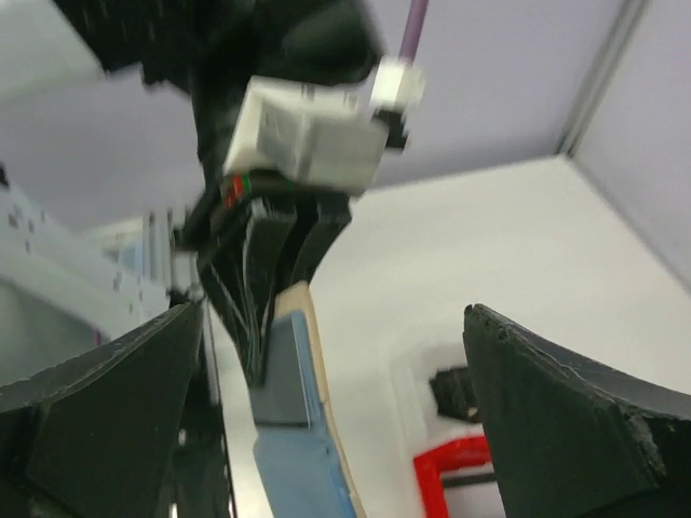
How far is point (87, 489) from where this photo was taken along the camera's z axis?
8.2 centimetres

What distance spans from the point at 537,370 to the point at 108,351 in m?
0.09

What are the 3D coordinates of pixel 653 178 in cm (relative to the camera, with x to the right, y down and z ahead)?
(50.0, -13.1, 76.5)

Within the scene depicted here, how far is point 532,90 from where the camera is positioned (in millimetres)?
816

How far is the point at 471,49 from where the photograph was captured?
28.37 inches

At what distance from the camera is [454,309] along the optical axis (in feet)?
2.24

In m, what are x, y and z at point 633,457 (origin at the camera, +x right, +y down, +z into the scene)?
(0.040, 0.028, 0.066)

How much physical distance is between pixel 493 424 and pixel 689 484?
0.07 metres

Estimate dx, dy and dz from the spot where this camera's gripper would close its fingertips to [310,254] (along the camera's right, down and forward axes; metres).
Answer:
(-0.013, -0.020, 0.101)

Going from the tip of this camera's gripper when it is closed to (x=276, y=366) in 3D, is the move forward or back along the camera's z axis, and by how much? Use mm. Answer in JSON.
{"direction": "forward", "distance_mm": 103}

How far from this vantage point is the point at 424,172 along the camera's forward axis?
0.90 m

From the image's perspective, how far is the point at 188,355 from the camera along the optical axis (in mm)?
139

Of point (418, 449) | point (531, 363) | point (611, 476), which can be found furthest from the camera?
point (418, 449)

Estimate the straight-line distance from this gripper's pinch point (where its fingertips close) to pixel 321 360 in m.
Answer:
0.09

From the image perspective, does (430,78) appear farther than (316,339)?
Yes

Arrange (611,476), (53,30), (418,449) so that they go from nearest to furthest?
(611,476), (53,30), (418,449)

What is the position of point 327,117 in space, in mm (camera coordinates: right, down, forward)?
(-7, -52, 172)

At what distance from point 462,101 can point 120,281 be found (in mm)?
613

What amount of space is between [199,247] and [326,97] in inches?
5.21

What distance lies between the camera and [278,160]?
0.622 ft

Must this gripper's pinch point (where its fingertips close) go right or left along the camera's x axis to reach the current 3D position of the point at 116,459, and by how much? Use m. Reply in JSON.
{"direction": "left", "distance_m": 0.041}

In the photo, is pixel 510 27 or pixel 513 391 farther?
pixel 510 27

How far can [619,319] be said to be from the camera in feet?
2.22

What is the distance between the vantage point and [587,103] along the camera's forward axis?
2.779ft

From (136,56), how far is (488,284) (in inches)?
23.18

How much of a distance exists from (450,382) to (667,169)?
1.618ft

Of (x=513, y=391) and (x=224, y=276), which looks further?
(x=224, y=276)
